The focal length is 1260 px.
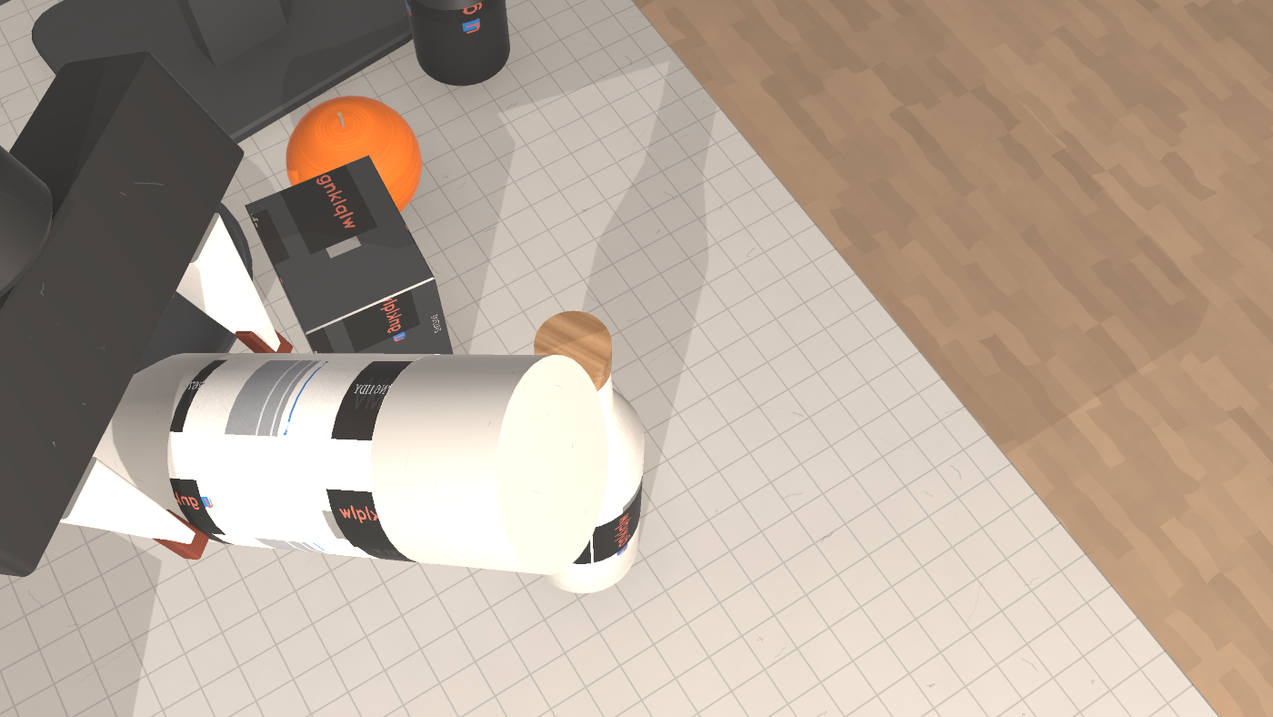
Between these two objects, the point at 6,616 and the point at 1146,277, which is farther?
the point at 1146,277

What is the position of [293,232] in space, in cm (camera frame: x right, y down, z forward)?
(-17.2, -6.3, 62.8)

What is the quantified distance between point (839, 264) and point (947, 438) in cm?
12.8

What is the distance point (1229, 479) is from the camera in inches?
54.88

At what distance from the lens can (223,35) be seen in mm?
803

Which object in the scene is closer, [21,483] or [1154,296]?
[21,483]

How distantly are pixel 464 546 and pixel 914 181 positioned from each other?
52.17 inches

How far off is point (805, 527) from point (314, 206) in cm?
31.3

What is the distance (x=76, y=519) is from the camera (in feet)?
1.081

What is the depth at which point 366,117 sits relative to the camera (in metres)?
0.727

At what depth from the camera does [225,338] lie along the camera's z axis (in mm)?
720

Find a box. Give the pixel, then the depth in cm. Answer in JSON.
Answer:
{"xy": [351, 265], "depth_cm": 62.0}

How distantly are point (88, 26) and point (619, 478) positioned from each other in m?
0.529

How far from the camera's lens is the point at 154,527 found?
357 mm

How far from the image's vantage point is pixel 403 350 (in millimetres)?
661

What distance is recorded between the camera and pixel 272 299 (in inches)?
29.65

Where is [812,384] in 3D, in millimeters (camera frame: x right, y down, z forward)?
(103, 15, 734)
